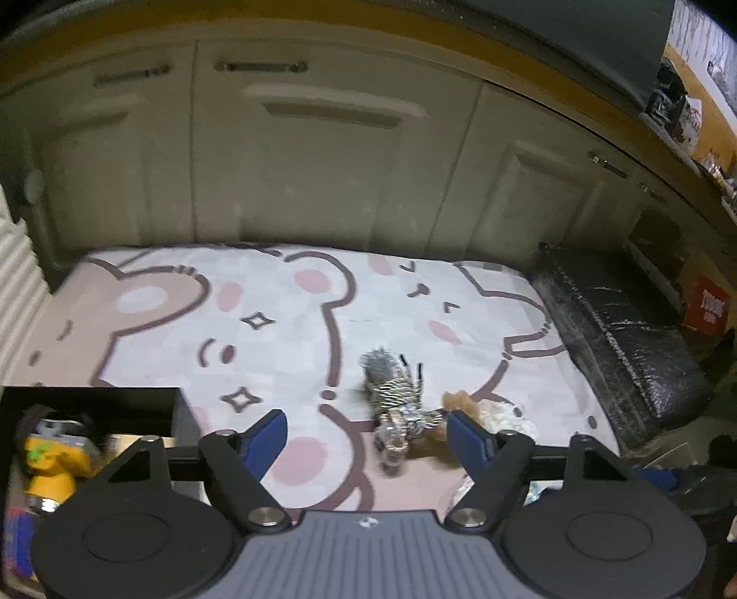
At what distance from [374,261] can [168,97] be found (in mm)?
367

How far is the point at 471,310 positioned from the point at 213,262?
14.40 inches

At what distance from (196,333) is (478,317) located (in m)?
0.36

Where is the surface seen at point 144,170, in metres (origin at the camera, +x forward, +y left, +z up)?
(0.344, 0.296, 0.205)

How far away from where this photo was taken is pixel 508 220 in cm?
49.0

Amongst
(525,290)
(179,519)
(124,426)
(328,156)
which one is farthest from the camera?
(525,290)

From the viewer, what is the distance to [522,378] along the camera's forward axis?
406 millimetres

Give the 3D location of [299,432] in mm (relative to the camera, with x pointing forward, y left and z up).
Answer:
(298, 64, -96)

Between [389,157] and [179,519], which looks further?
[389,157]

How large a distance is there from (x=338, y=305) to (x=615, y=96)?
0.45 metres

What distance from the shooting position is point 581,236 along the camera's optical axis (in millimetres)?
533

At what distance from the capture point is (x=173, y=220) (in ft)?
1.34

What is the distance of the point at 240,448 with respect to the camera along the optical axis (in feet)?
0.31

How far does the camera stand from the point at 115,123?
0.28 metres

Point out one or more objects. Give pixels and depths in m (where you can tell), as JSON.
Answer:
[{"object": "striped tassel ornament", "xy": [395, 400], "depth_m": 0.302}, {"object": "white ribbed panel", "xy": [18, 276]}, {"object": "black box", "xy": [92, 405], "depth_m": 0.209}, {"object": "cartoon bear mat", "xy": [276, 322], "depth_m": 0.382}, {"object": "yellow toy", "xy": [48, 460]}]

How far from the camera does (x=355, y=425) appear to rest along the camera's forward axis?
12.40 inches

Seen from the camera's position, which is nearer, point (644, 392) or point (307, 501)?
point (307, 501)

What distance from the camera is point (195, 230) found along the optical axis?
42.8 centimetres
